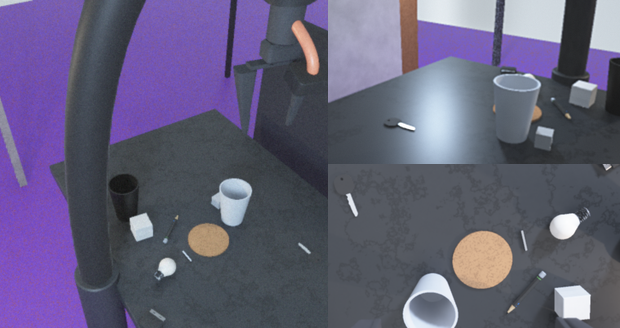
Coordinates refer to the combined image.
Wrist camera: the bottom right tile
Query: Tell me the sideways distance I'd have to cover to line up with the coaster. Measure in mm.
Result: About 51 mm to the right.
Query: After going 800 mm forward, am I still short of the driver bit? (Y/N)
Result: N.
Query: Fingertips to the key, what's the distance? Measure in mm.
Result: My estimate: 368 mm.
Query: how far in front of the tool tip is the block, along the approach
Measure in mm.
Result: Approx. 303 mm.
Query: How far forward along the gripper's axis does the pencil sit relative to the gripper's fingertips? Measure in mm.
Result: The pencil is 334 mm ahead.
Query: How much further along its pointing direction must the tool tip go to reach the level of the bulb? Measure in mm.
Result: The bulb is 308 mm ahead.
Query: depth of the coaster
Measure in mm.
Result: Its depth is about 462 mm.
